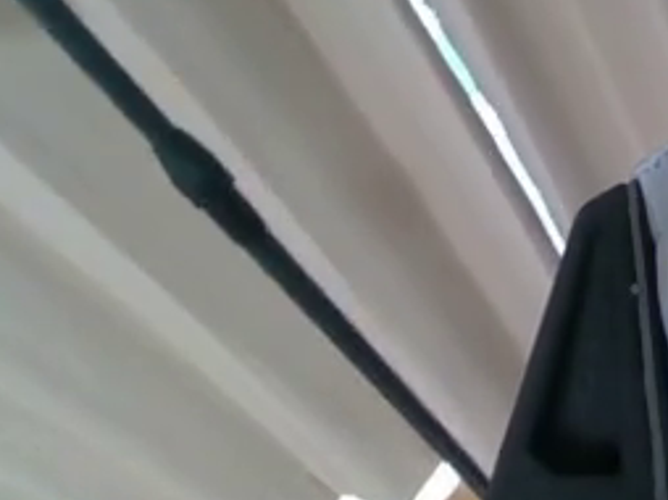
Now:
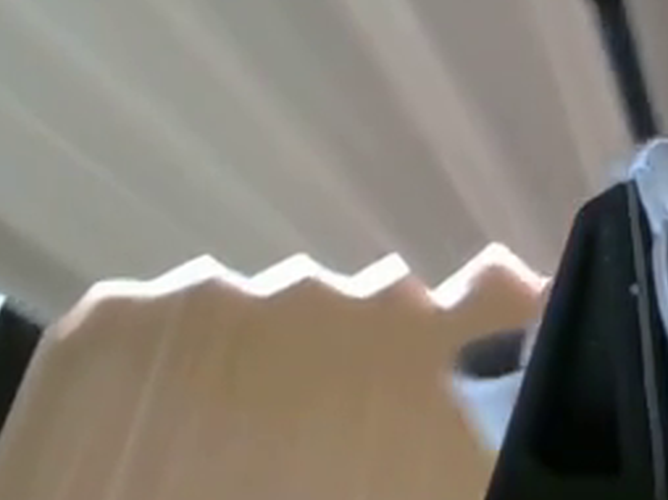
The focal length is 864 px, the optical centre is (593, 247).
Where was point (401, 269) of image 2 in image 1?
out of view
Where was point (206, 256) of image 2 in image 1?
out of view
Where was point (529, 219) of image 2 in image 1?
[360, 456]
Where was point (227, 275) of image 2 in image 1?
out of view
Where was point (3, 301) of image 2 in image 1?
out of view
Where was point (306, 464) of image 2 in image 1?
out of view
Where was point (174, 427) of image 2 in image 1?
out of view
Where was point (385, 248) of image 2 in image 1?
out of view
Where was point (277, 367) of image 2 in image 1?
out of view
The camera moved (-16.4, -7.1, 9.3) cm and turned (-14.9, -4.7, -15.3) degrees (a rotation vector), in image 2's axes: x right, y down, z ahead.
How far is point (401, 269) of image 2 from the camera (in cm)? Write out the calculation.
Same point in image 1: out of view, so can't triangulate
Estimated depth ≈ 132.7 cm
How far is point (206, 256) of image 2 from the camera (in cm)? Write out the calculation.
Same point in image 1: out of view, so can't triangulate
Estimated depth ≈ 140.2 cm
